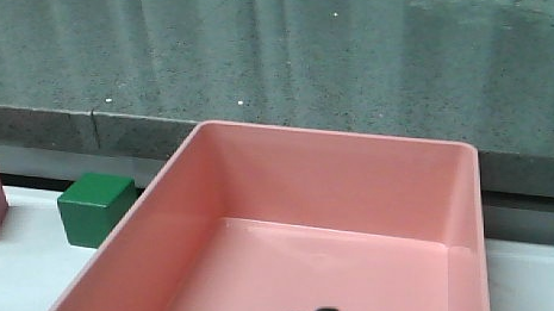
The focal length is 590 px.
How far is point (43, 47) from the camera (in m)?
0.68
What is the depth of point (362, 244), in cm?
53.3
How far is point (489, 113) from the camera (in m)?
0.56
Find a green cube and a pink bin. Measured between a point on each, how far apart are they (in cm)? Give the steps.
Green cube: pixel (91, 207), depth ≈ 50.5 cm
Pink bin: pixel (263, 223), depth ≈ 55.7 cm
Offset across the image ≈ 14.5 cm
Depth offset = 55.7 − 50.5 = 5.2 cm
Distance = √(offset across the image² + depth offset²) = √(14.5² + 5.2²) = 15.4 cm
